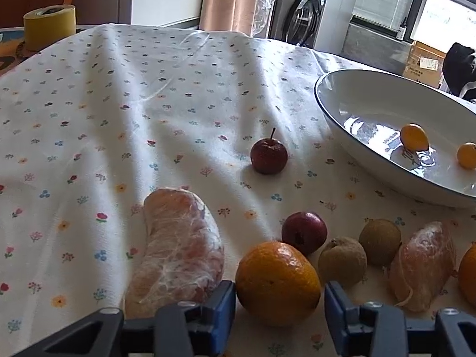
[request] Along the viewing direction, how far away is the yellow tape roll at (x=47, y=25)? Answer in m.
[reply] Roughly 0.350 m.
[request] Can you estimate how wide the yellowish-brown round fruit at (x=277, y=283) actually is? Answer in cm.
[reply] I'd estimate 3.6 cm.
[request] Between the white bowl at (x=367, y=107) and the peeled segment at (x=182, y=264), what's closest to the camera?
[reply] The peeled segment is closer to the camera.
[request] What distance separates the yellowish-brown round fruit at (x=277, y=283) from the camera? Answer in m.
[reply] Roughly 0.136 m.
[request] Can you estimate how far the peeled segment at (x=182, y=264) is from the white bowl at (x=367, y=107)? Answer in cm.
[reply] Around 25.5 cm, point to point.
